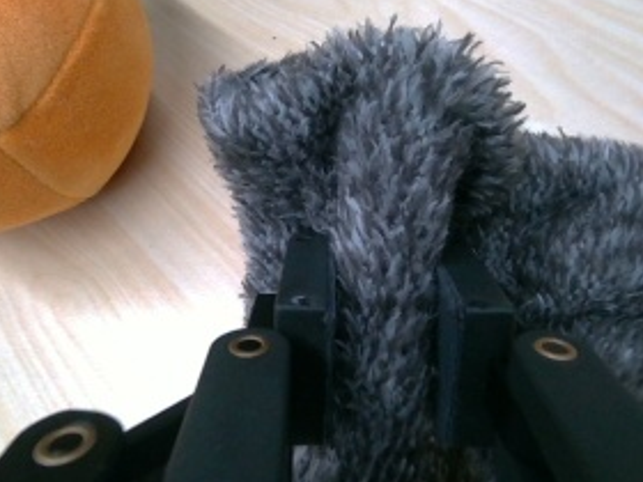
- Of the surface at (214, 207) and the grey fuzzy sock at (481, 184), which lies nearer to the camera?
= grey fuzzy sock at (481, 184)
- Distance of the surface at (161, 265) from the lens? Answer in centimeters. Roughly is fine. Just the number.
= 18
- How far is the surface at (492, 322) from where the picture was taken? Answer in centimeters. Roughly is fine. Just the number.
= 7
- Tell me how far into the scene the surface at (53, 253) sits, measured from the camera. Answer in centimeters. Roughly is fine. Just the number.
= 19
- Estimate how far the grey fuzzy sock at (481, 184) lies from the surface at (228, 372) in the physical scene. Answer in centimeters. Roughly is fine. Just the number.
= 5
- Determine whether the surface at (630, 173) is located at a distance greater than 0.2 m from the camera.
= No
